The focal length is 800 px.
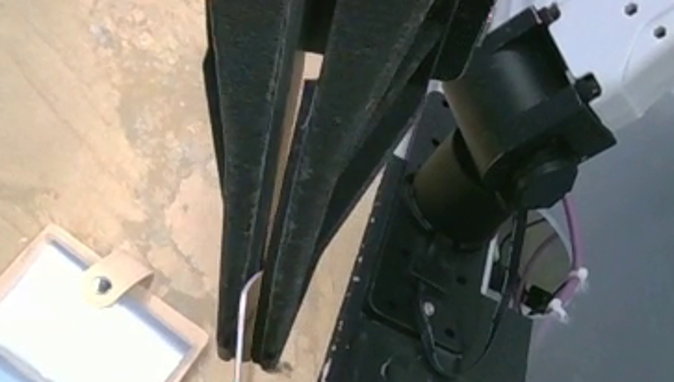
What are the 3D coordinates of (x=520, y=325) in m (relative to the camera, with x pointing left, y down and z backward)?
(-0.116, 0.086, -0.511)

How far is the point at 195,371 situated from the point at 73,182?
12.8cm

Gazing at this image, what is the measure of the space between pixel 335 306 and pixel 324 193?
1.086 feet

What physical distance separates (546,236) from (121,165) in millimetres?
294

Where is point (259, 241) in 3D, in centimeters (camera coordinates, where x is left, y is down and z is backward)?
(1.5, 1.0, -14.8)

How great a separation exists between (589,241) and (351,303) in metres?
0.22

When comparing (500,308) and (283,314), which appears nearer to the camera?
(283,314)

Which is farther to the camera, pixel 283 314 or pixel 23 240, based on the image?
pixel 23 240

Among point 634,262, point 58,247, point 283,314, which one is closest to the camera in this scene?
point 283,314

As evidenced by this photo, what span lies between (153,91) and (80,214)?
10.3 centimetres

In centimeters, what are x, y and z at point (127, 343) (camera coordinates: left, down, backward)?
(10.5, 7.6, -38.6)

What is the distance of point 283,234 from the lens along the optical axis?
0.476ft

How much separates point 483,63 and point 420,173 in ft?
0.33

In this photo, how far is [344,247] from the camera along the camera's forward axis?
49.4 cm

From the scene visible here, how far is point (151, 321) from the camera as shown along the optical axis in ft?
1.31

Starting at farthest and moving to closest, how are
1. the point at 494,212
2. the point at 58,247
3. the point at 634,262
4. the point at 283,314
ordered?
the point at 634,262 > the point at 494,212 > the point at 58,247 > the point at 283,314

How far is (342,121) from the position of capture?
140 millimetres

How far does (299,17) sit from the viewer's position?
0.14m

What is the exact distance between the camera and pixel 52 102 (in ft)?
1.52

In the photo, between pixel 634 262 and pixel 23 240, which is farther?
pixel 634 262

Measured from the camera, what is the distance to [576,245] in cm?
56.2

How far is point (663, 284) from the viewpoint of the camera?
1.983 ft

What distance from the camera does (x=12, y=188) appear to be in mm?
424
